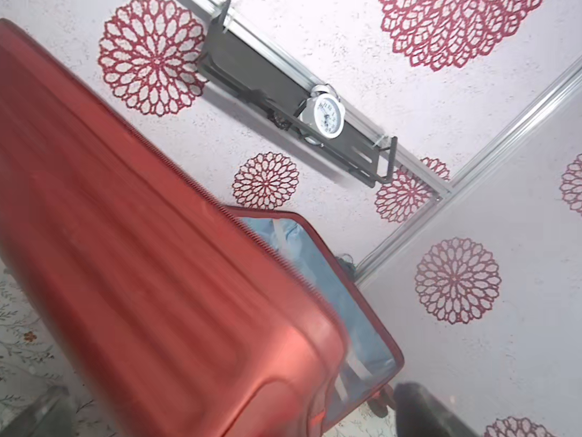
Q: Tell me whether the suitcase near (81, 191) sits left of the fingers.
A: Yes.
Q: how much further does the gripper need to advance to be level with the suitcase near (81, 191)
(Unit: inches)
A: 5.5 in.
